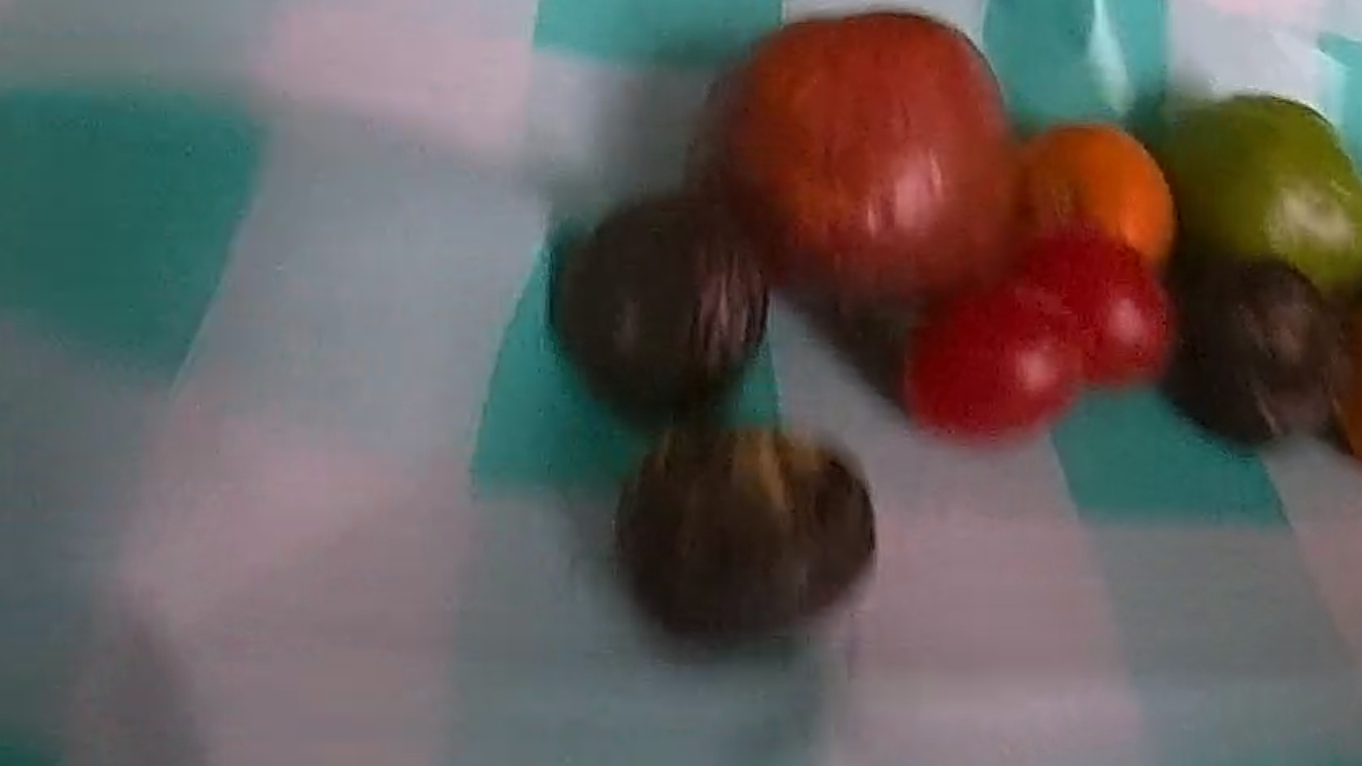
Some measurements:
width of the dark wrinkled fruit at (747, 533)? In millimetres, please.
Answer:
40 millimetres
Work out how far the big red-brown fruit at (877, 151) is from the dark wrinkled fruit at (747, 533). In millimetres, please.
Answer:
70 millimetres
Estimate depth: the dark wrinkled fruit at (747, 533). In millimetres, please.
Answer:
147 millimetres
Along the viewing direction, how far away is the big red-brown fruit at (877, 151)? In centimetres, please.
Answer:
16.0 centimetres
